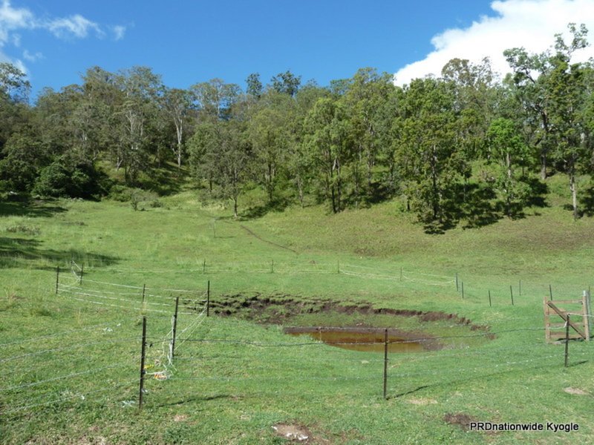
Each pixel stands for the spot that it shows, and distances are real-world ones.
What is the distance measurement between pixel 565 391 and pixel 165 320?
1617 centimetres

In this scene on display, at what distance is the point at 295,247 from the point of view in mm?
52094

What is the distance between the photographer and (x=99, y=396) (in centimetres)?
1111

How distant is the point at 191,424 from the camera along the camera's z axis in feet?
32.3

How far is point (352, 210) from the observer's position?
67.1 meters

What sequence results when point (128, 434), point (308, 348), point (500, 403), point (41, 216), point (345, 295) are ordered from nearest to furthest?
point (128, 434) < point (500, 403) < point (308, 348) < point (345, 295) < point (41, 216)

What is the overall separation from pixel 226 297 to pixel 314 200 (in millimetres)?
46415

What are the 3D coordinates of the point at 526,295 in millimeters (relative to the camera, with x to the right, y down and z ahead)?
(16523, 5259, 30094)

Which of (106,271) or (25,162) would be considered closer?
(106,271)

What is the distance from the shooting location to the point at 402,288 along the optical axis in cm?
3228

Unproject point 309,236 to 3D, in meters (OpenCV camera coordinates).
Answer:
(1.79, 1.90, 57.75)

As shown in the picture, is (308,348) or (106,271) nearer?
(308,348)

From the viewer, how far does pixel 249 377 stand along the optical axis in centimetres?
1336

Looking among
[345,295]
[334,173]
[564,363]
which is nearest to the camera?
[564,363]

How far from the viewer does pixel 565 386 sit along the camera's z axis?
12219 mm

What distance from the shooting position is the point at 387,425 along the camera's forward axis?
9.95 m

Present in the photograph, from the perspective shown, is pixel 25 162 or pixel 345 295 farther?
pixel 25 162

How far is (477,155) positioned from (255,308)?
49471mm

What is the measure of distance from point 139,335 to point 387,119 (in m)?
59.7

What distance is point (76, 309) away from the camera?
2011cm

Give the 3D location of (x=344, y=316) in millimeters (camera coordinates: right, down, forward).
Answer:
(3008, 5993, 26703)

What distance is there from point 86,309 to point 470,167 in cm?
5182

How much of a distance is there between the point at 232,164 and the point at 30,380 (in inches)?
2443
